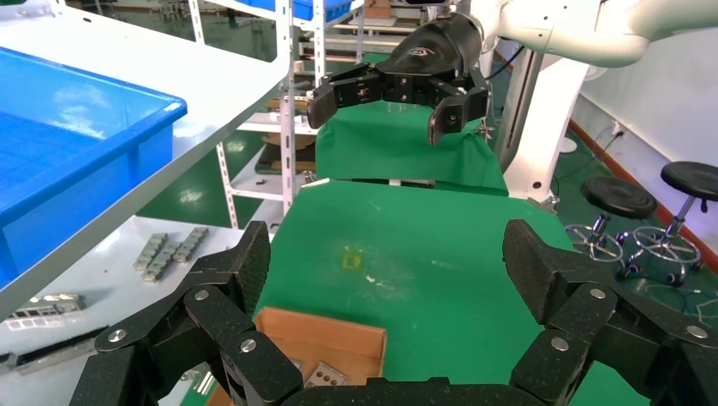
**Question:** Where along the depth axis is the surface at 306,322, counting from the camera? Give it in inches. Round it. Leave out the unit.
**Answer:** 20

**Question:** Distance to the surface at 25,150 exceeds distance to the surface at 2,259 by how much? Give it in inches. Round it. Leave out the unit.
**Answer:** 6

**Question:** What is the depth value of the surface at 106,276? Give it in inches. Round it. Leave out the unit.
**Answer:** 31

